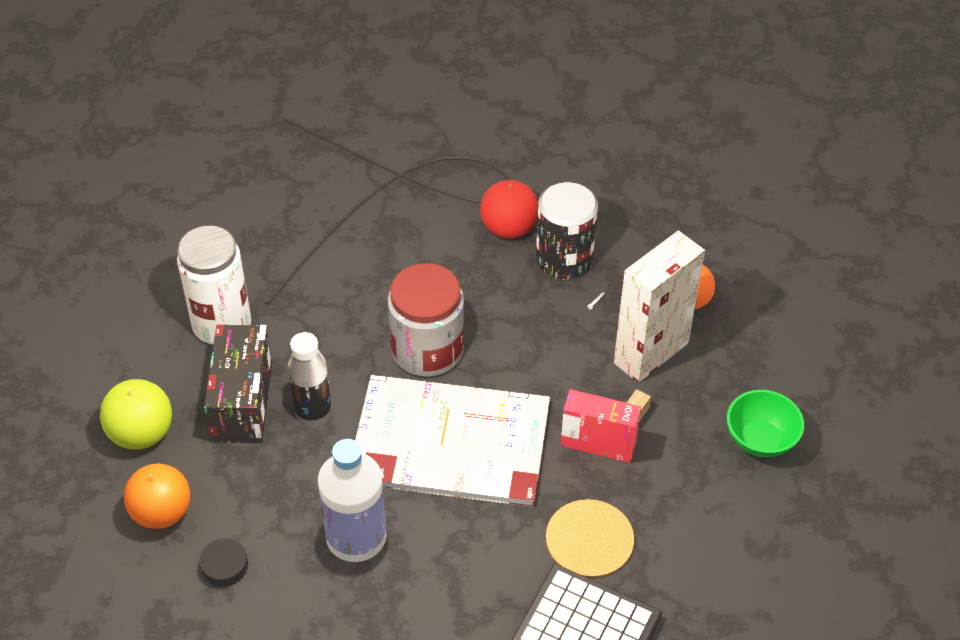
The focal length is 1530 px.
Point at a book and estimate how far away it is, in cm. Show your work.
Pixel: (454, 439)
Endpoints: (358, 428), (541, 451)
Size in the image = sqrt((541 - 358)^2 + (451 - 428)^2) = 184 px
Real size: about 21.7 cm
Distance from the camera = focal length * real size / size in the image = 1530 * 21.7 / 184 = 180.4 cm
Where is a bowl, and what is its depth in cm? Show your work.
Pixel: (765, 423)
Endpoints: (728, 423), (803, 423)
Size in the image = 803 - 728 = 75 px
Real size: about 8.7 cm
Distance from the camera = focal length * real size / size in the image = 1530 * 8.7 / 75 = 177.5 cm
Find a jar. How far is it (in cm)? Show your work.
Pixel: (426, 319)
Endpoints: (426, 263), (426, 375)
Size in the image = 375 - 263 = 112 px
Real size: about 13.7 cm
Distance from the camera = focal length * real size / size in the image = 1530 * 13.7 / 112 = 187.2 cm
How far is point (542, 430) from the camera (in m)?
1.799
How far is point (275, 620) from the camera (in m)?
1.657
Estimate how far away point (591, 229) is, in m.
1.903
